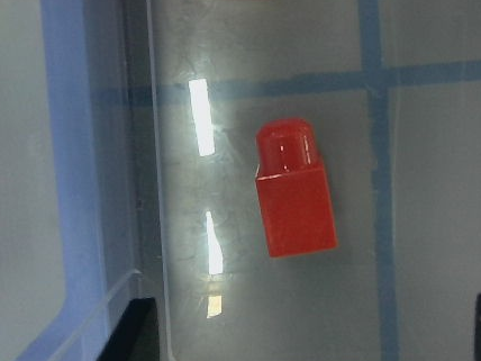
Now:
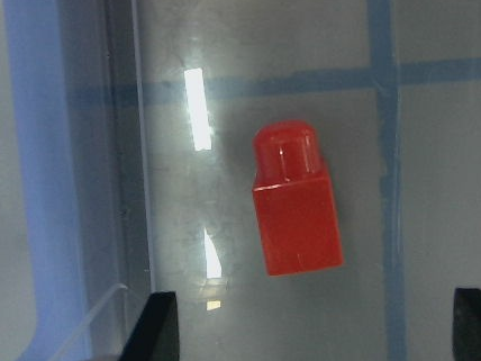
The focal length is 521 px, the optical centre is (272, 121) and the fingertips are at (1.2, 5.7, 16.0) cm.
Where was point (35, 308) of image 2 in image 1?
[64, 282]
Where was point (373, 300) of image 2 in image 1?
[367, 284]
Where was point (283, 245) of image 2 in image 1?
[283, 229]
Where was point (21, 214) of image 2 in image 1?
[54, 198]
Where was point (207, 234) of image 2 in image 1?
[214, 222]
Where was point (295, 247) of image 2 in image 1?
[293, 231]
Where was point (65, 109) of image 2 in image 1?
[90, 108]
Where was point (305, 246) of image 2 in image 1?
[302, 230]
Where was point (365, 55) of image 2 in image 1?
[357, 60]
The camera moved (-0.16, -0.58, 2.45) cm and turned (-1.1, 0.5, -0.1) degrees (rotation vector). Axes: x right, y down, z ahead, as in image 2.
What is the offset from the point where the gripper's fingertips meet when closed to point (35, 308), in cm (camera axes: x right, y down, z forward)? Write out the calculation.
Match in image 1: (64, 282)
Lens distortion: small
Without the rotation = (64, 282) rotated by (1.1, -0.5, 0.1) degrees = (60, 271)
Disparity in y = 271 - 308 = -37 px
Pixels from centre = 271 - 121 = 150 px
Depth = (focal length * move down - pixels from centre * move ahead) / disparity = (521 * (-0.58) - 150 * 2.45) / (-37) = (-302.18 - 367.5) / (-37) = -669.68 / (-37) = 18.1 cm
Right of the camera = (x - centre x) * depth / focal length = (35 - 272) * 18.1 / 521 = -8.2 cm
Down from the camera = (y - centre y) * depth / focal length = (308 - 121) * 18.1 / 521 = 6.5 cm
From the fingertips = (right, down, depth) - fingertips = (-8.2, 6.5, 18.1) - (1.2, 5.7, 16.0) = (-9.4, 0.8, 2.1) cm
Would closing now pinch that exact spot? no
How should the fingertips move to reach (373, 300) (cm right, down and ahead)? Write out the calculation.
Match in image 1: (367, 284)
Lens distortion: small
Without the rotation = (367, 284) rotated by (1.1, -0.5, 0.1) degrees = (362, 273)
Disparity in y = 273 - 300 = -27 px
Pixels from centre = 273 - 121 = 152 px
Depth = (focal length * move down - pixels from centre * move ahead) / disparity = (521 * (-0.58) - 152 * 2.45) / (-27) = (-302.18 - 372.4) / (-27) = -674.58 / (-27) = 25.0 cm
Right of the camera = (x - centre x) * depth / focal length = (373 - 272) * 25.0 / 521 = 4.8 cm
Down from the camera = (y - centre y) * depth / focal length = (300 - 121) * 25.0 / 521 = 8.6 cm
From the fingertips = (right, down, depth) - fingertips = (4.8, 8.6, 25.0) - (1.2, 5.7, 16.0) = (3.6, 2.9, 9.0) cm
Would closing now pinch that exact spot? no
